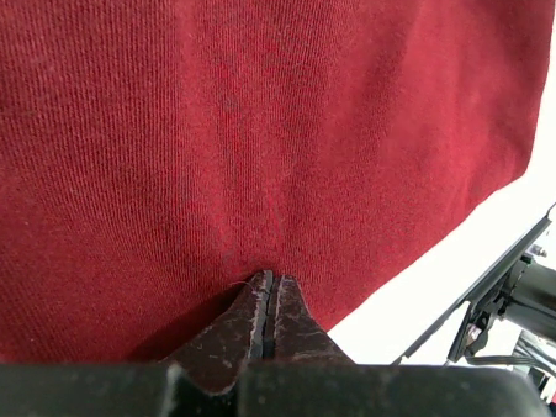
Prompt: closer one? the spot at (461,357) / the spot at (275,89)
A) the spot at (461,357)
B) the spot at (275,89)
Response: B

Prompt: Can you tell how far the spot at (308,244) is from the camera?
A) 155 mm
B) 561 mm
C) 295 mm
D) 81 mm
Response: A

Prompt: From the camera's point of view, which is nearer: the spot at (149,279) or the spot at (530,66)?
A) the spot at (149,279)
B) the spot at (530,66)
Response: A

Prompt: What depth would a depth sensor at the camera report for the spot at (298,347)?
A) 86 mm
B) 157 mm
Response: A

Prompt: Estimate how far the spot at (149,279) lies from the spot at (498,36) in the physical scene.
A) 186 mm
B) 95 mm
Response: A

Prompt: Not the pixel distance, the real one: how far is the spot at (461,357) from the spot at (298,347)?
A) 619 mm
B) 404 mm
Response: B

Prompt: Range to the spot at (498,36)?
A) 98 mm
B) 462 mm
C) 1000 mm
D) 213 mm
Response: D

